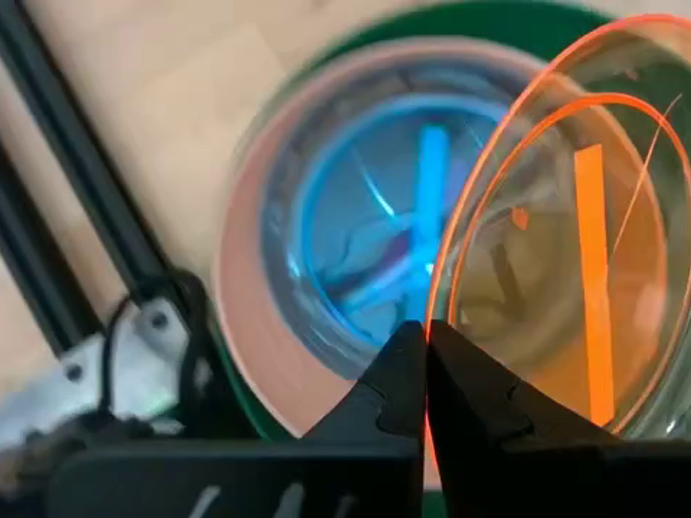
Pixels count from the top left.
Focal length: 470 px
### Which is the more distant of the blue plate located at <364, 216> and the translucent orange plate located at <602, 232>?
The blue plate, it's more distant.

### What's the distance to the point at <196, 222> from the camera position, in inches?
Depth: 10.5 inches.

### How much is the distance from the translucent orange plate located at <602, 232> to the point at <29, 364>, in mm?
The distance is about 292 millimetres.

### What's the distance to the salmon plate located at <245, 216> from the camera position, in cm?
The camera is 21.0 centimetres from the salmon plate located at <245, 216>.

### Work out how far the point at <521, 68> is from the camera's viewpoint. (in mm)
Somewhere near 202 millimetres.

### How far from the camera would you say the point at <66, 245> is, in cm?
Close to 26.9 centimetres.

